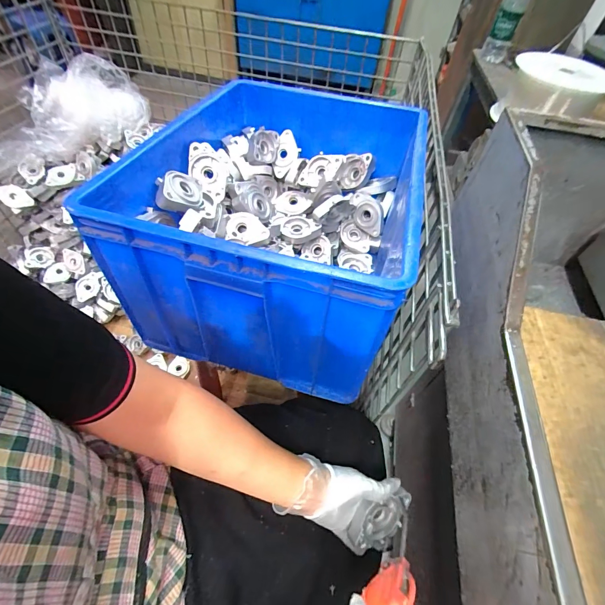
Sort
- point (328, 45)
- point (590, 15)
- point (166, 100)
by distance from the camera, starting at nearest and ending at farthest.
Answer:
point (328, 45)
point (166, 100)
point (590, 15)

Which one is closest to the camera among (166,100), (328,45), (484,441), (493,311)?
(484,441)

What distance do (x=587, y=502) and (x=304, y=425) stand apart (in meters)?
0.317

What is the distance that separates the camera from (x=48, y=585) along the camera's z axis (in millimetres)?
201

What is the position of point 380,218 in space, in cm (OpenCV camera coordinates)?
(17.4, -18.6, 74.0)

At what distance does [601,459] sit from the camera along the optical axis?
29.8cm

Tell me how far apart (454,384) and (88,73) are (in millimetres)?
1342

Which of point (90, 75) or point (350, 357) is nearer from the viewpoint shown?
point (350, 357)

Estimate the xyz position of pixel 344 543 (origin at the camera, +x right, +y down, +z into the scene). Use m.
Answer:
(0.060, 0.343, 0.472)

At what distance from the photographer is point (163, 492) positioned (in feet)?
1.311

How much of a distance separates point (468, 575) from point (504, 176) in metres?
0.454

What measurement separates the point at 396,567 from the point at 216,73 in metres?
1.329

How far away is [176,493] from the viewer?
40.2cm

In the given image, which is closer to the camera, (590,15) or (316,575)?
(316,575)

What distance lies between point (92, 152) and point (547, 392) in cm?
137.3

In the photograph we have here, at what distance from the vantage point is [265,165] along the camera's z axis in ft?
2.358

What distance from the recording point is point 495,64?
167.5cm

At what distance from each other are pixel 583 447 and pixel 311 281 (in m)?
0.297

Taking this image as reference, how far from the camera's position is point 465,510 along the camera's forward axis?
35.5 centimetres

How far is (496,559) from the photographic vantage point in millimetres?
289

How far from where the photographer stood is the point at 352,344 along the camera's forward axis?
0.438 metres

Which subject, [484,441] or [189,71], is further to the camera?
[189,71]

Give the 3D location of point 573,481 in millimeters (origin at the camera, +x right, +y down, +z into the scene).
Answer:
(229, 151, 281)
